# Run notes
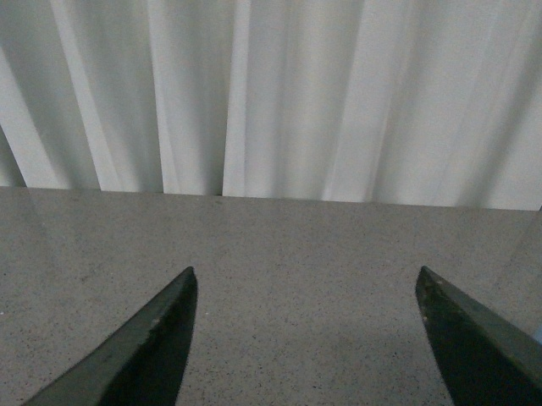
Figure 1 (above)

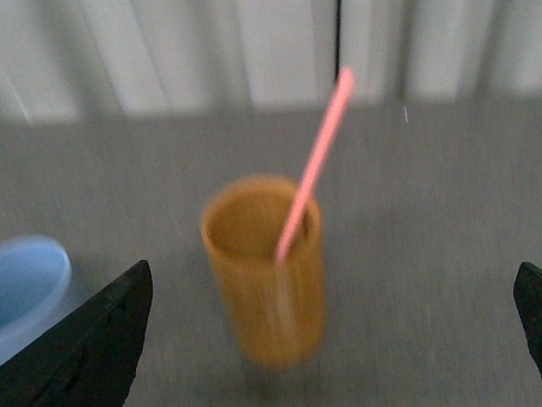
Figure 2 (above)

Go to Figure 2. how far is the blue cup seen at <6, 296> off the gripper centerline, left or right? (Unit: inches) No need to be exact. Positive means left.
9
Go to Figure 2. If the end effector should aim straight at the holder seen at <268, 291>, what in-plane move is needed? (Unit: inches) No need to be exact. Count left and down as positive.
[1, 5]
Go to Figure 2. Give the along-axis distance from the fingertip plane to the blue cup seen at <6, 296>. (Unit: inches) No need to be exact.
6
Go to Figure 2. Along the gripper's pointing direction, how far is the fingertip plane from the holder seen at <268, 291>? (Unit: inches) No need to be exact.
5
